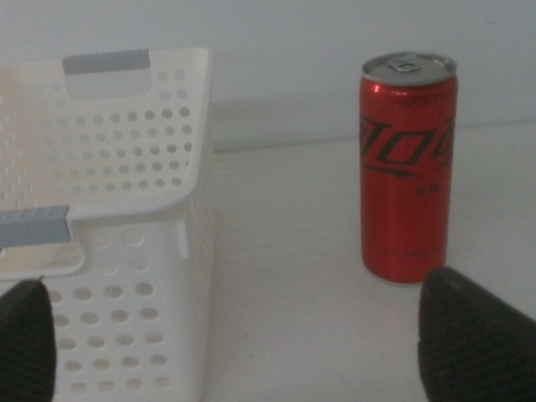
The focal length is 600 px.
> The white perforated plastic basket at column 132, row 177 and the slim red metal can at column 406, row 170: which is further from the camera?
The white perforated plastic basket
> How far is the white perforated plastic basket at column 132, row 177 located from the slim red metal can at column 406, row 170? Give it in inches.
Approx. 10.4 inches
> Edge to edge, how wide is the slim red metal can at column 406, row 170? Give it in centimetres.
Approx. 5.3 centimetres
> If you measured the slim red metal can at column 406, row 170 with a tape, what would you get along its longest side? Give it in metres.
Approx. 0.149 metres
